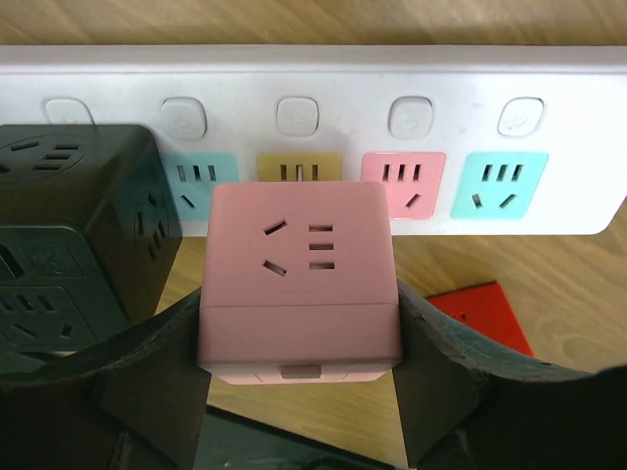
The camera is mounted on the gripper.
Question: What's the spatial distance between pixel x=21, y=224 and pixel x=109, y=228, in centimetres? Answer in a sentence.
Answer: Pixel x=109, y=228 lies at a distance from pixel x=21, y=224 of about 2.2 centimetres.

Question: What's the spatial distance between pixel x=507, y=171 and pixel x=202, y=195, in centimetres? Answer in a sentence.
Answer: Pixel x=202, y=195 lies at a distance from pixel x=507, y=171 of about 13.0 centimetres.

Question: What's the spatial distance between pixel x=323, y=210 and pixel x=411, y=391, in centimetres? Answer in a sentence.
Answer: Pixel x=411, y=391 lies at a distance from pixel x=323, y=210 of about 6.0 centimetres.

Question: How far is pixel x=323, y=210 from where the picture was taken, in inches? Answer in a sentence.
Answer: From where the picture was taken, pixel x=323, y=210 is about 5.1 inches away.

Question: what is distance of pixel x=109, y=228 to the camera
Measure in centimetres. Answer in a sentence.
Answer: From the viewpoint of this photo, pixel x=109, y=228 is 11.9 centimetres away.

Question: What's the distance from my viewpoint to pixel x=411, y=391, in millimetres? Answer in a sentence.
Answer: The estimated depth of pixel x=411, y=391 from the camera is 103 millimetres.

